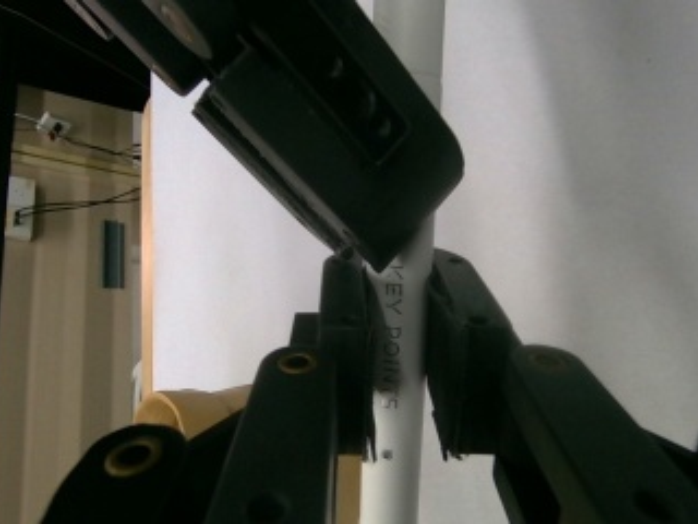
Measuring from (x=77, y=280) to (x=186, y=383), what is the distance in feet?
3.954

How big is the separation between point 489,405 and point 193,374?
303mm

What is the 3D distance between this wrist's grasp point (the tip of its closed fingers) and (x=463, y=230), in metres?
0.072

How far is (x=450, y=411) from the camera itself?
8.0 cm

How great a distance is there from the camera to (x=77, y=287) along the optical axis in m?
1.348

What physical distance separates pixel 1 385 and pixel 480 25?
1.395 meters

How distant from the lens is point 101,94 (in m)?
1.261

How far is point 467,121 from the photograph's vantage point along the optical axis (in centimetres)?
17.6

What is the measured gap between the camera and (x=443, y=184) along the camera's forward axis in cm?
6.7

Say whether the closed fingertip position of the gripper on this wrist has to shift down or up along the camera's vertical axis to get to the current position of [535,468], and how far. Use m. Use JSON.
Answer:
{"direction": "down", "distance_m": 0.024}

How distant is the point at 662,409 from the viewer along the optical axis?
0.122m

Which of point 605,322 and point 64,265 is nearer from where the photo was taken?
point 605,322

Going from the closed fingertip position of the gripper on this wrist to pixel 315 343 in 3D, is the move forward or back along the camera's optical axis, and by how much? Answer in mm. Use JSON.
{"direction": "back", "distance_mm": 29}

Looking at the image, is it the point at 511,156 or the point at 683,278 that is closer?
the point at 683,278

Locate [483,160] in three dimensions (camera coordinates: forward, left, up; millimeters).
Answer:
(170, -48, 36)

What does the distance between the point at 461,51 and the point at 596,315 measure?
110 mm

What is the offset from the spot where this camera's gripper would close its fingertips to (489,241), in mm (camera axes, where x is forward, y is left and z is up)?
(52, -40, 14)

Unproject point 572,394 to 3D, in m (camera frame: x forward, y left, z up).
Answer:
(0.063, -0.030, -0.018)

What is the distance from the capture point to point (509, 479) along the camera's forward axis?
7.2 centimetres

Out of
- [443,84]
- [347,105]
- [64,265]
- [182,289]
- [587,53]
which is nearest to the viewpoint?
[347,105]

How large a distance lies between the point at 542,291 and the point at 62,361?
1.421 m

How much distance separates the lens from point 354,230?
6.5 centimetres

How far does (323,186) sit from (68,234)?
5.021 feet

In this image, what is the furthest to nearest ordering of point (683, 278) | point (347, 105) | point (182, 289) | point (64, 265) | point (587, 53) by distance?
point (64, 265) → point (182, 289) → point (587, 53) → point (683, 278) → point (347, 105)

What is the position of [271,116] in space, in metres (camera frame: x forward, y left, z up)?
(0.074, 0.012, 0.023)

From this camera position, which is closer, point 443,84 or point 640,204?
point 640,204

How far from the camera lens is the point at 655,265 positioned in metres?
0.126
